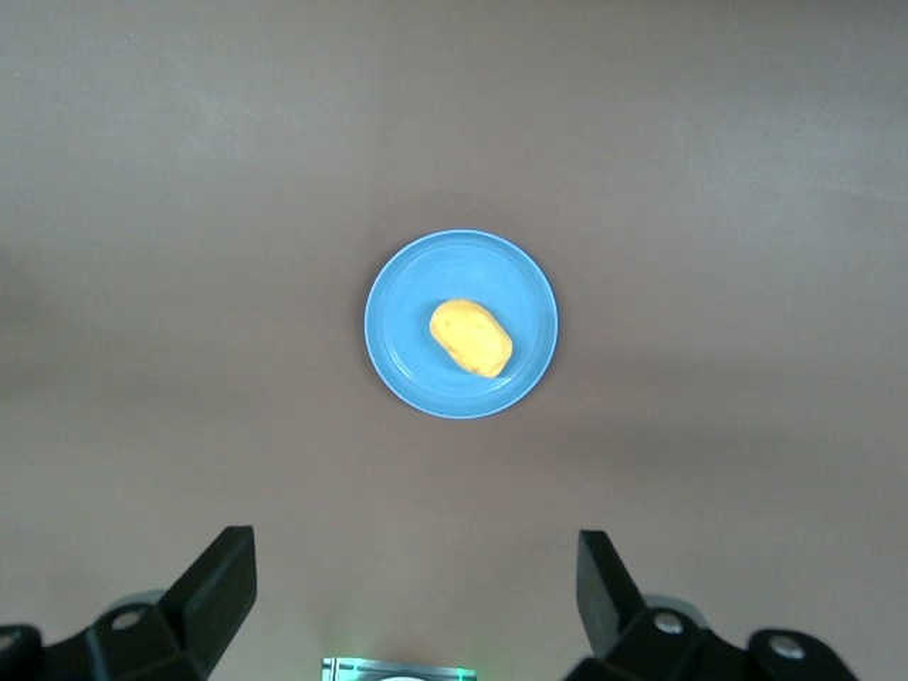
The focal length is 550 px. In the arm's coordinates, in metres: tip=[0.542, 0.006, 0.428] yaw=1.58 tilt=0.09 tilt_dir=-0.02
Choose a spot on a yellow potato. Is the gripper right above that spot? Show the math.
Yellow potato: pixel (464, 327)
Spot straight below the gripper: (443, 322)
Offset right in the image ≈ 0.021 m
Offset up in the image ≈ -0.004 m
Image right, in the arm's axes = (cos(yaw), sin(yaw)) = (cos(1.58), sin(1.58)) = (-0.009, 1.000)
Image up, in the arm's axes = (-sin(yaw), cos(yaw)) = (-1.000, -0.009)
Move = offset right × image right + offset up × image up = 0.021 × (-0.009, 1.000) + (-0.004) × (-1.000, -0.009) = (0.004, 0.021) m
New position = tip + move = (0.542, 0.006) + (0.004, 0.021) = (0.546, 0.027) m
Distance to move = √(0.004² + 0.021²) = 0.021 m
Lined up (within 0.02 m)? 0.021 ≥ 0.02, so no
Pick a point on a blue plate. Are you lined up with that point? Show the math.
Blue plate: pixel (474, 266)
Spot straight below the gripper: (443, 322)
Offset right in the image ≈ 0.032 m
Offset up in the image ≈ 0.053 m
Image right, in the arm's axes = (cos(yaw), sin(yaw)) = (cos(1.58), sin(1.58)) = (-0.009, 1.000)
Image up, in the arm's axes = (-sin(yaw), cos(yaw)) = (-1.000, -0.009)
Move = offset right × image right + offset up × image up = 0.032 × (-0.009, 1.000) + 0.053 × (-1.000, -0.009) = (-0.053, 0.032) m
New position = tip + move = (0.542, 0.006) + (-0.053, 0.032) = (0.489, 0.038) m
Distance to move = √((-0.053)² + 0.032²) = 0.062 m
Lined up (within 0.02 m)? 0.062 ≥ 0.02, so no
